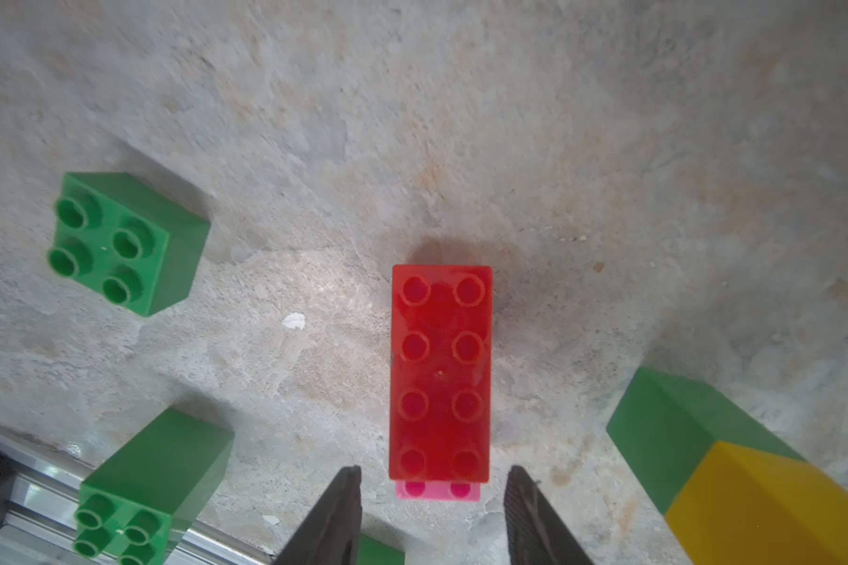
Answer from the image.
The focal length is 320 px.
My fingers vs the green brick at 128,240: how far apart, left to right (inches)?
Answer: It's 3.8 in to the left.
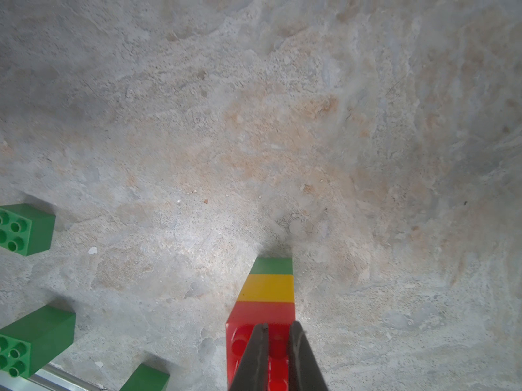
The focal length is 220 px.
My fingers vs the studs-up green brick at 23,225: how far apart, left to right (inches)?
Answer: It's 8.4 in to the left.
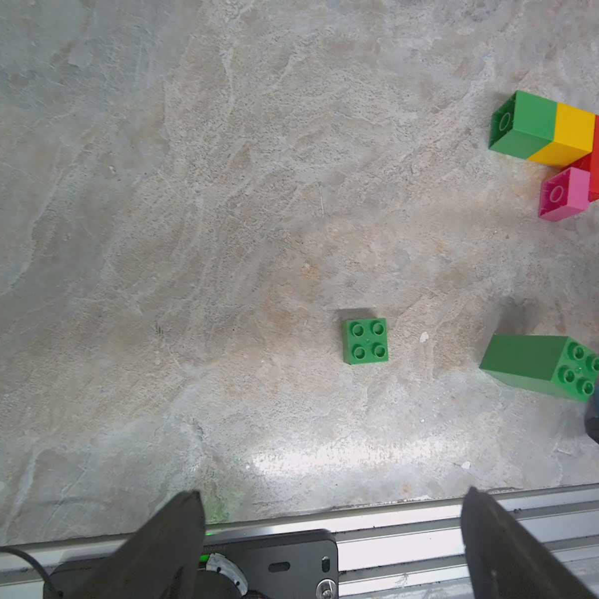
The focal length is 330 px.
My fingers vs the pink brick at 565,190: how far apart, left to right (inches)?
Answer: It's 7.9 in to the right.
